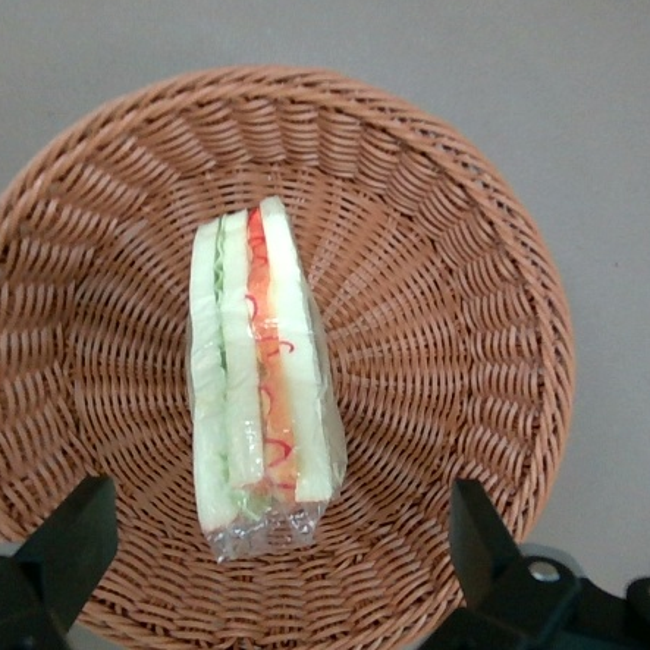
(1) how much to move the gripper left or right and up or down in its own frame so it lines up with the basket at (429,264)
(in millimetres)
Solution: 66 millimeters to the right, 50 millimeters up
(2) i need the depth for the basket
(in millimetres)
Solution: 304 millimeters
